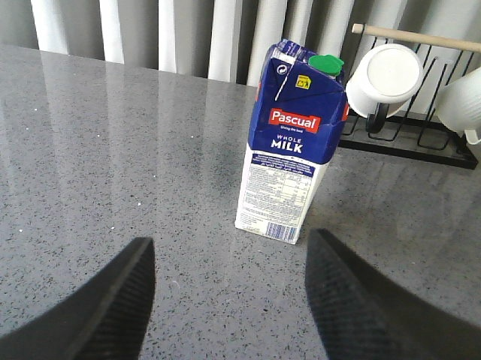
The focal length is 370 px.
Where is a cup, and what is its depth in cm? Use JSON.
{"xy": [388, 74], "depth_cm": 52.0}
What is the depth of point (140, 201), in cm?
44.2
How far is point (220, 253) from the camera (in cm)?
39.0
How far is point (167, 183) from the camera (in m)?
0.48
